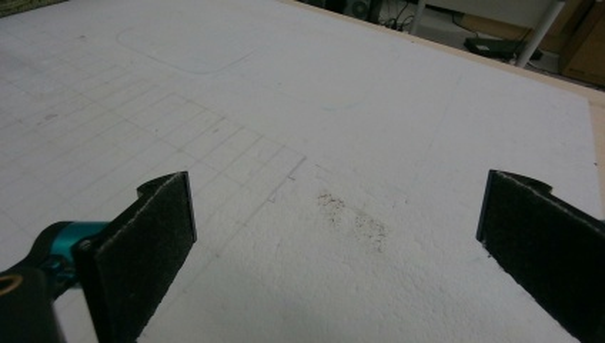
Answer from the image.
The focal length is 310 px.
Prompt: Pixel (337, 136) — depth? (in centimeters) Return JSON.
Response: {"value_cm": 24.8}

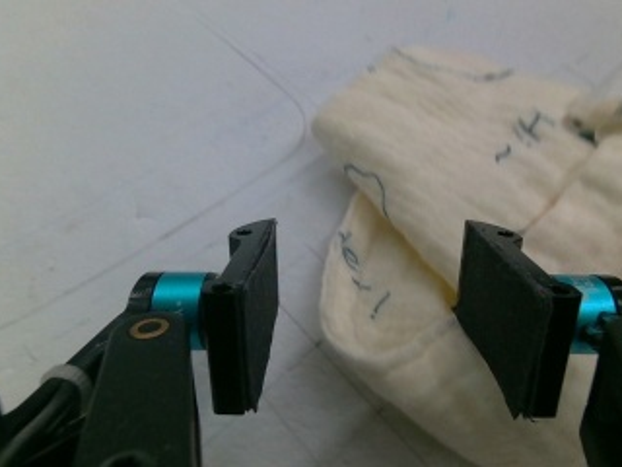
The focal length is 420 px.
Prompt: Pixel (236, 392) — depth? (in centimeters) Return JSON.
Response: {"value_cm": 7.4}

